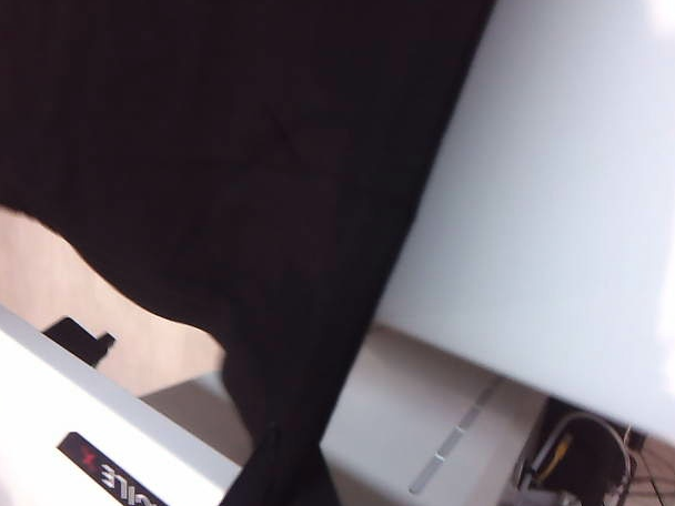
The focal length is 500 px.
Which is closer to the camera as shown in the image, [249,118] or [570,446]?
[249,118]

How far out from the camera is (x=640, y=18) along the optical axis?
0.11 meters

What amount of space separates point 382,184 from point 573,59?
0.201 feet

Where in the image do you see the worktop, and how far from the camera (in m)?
(558,232), 0.134 m

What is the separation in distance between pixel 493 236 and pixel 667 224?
42mm

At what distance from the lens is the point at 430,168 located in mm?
151

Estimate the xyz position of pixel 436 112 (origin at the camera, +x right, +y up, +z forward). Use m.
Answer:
(0.029, 0.040, 0.145)

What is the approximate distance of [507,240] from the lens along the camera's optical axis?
0.14m

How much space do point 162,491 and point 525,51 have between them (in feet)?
0.95

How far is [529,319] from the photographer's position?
0.471 feet

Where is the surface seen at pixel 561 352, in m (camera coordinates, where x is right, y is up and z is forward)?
(0.062, -0.028, 0.140)

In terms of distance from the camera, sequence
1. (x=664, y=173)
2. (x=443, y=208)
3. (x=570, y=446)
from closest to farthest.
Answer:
1. (x=664, y=173)
2. (x=443, y=208)
3. (x=570, y=446)

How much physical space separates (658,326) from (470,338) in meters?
0.05

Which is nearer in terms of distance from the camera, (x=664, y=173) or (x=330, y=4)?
(x=664, y=173)

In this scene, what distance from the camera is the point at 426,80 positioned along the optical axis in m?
0.14

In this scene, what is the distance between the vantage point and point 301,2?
0.537ft

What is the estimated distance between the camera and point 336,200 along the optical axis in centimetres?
16.8

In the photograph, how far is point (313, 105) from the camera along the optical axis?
0.17 metres
